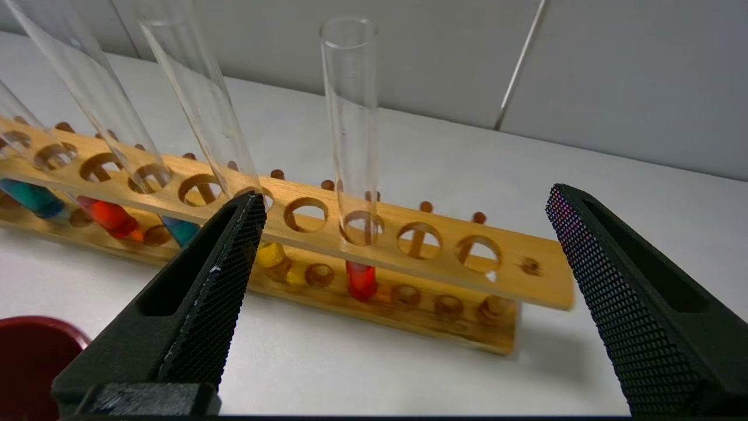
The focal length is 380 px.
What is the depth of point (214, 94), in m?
0.138
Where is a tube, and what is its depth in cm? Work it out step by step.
Pixel: (357, 162)
Edge pixels: (330, 131), (376, 131)
Size in the image = 376 - 330 = 46 px
True size ≈ 1.7 cm
Depth = focal length × true size / size in the image = 380 × 1.7 / 46 = 14.0 cm
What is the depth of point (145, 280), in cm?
26.2
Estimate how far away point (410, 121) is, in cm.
37.3
